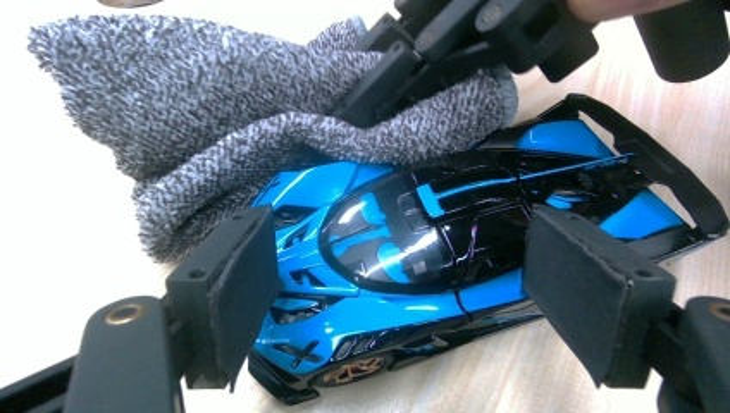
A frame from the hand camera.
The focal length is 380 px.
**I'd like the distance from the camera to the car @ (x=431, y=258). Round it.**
0.10 metres, roughly.

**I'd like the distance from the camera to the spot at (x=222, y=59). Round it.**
0.12 metres, roughly.

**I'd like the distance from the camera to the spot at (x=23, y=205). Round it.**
0.14 metres, roughly.

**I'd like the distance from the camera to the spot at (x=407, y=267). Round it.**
0.10 metres, roughly.

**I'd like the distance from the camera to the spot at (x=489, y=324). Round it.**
0.11 metres, roughly.

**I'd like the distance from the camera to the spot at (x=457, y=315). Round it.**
0.10 metres, roughly.

